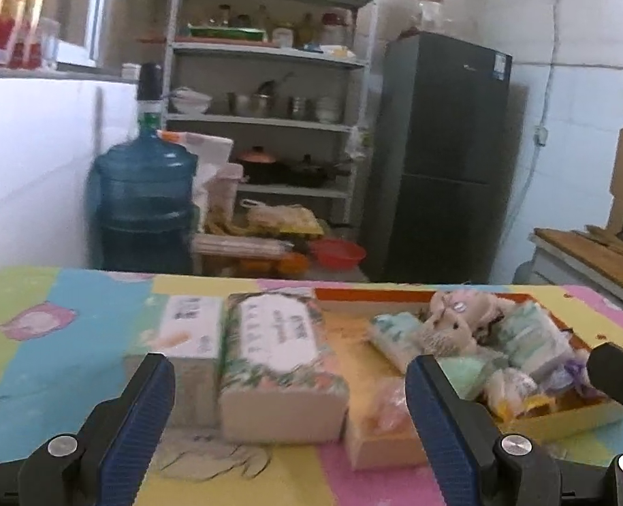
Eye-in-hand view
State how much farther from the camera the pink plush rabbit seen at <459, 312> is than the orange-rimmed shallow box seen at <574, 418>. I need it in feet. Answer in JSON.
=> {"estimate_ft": 0.3}
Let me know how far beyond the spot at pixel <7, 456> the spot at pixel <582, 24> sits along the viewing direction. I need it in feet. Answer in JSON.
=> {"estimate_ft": 4.4}
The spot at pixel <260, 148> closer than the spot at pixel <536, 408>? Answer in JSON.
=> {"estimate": false}
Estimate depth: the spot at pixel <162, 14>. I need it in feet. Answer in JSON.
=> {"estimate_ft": 6.6}
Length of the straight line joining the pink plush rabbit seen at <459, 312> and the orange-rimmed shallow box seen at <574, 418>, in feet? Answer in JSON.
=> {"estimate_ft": 0.5}
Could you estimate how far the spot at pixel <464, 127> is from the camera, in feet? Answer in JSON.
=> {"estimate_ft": 6.6}
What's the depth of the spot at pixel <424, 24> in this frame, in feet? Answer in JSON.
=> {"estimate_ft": 6.8}
